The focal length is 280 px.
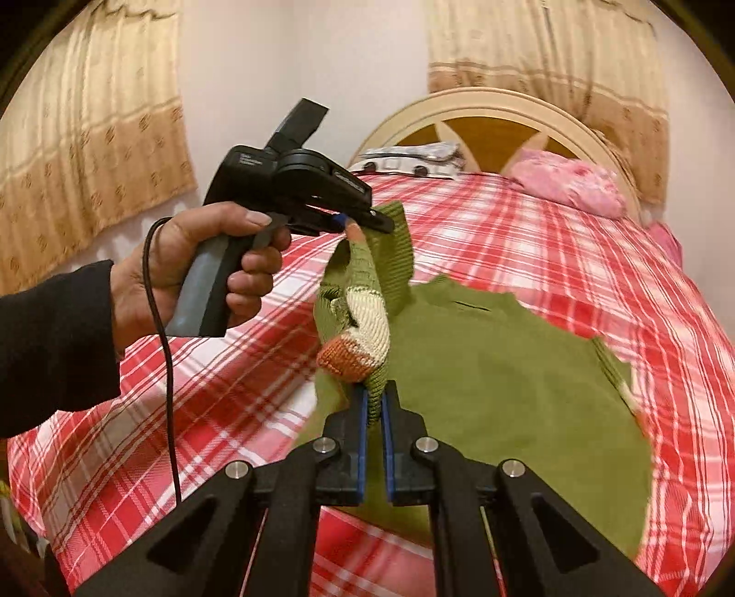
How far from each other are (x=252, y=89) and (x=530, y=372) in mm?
2167

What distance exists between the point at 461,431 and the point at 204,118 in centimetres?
191.7

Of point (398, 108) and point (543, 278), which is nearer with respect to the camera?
point (543, 278)

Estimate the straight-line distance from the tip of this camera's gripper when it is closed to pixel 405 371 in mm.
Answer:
124

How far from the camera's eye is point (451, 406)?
21.0cm

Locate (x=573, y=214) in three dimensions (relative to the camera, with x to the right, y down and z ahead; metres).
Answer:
(0.747, -0.378, 0.786)

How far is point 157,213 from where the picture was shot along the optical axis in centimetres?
116.5

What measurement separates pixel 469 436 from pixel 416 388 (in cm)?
6.2

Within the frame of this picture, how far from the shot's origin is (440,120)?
131.3cm

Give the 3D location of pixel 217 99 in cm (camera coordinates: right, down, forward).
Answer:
(-94.3, -134.8, 116.6)

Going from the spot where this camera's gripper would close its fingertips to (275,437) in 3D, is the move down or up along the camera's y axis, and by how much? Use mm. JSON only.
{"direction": "down", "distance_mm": 69}

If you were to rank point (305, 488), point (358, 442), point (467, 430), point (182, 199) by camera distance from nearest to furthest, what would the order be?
point (305, 488) < point (358, 442) < point (467, 430) < point (182, 199)

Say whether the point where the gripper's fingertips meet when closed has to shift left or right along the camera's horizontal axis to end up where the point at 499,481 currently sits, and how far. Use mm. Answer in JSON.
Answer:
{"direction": "right", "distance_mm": 34}

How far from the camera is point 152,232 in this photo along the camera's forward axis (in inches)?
5.21

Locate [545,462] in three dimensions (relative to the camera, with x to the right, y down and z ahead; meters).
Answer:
(0.130, 0.108, 0.160)

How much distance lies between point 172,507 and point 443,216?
76.1 cm

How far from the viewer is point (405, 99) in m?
1.361

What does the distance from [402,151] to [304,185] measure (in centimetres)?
137.8

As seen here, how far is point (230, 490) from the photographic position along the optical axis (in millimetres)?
56

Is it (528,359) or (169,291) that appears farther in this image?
(528,359)

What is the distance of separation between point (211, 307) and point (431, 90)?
1779 millimetres

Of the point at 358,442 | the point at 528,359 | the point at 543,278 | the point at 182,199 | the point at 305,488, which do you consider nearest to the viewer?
the point at 305,488

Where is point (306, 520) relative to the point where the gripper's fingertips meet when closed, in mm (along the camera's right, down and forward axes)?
(-15, 9, -80)

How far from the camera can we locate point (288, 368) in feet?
0.954

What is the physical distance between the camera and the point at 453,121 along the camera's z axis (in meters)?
1.283

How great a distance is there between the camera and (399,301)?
32.1 centimetres
